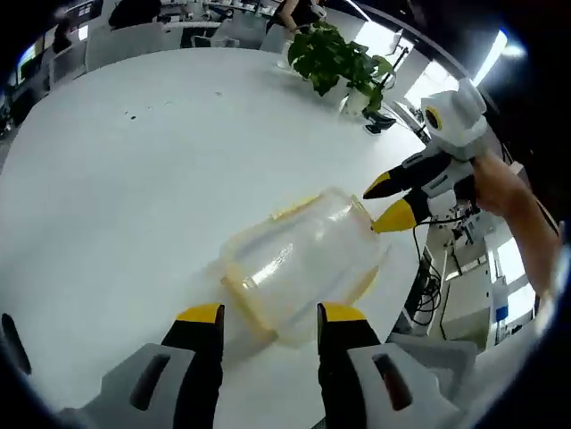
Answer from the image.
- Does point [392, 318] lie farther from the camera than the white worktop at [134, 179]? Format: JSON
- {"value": true}
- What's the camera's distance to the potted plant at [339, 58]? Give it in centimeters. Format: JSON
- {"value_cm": 37.9}
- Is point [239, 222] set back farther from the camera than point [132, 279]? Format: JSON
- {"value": true}
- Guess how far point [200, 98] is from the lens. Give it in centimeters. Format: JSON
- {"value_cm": 33.8}
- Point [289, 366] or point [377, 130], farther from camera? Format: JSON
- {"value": "point [377, 130]"}
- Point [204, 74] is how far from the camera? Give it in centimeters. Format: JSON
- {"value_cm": 40.8}
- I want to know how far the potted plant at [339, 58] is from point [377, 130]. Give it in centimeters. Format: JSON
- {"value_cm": 34.3}
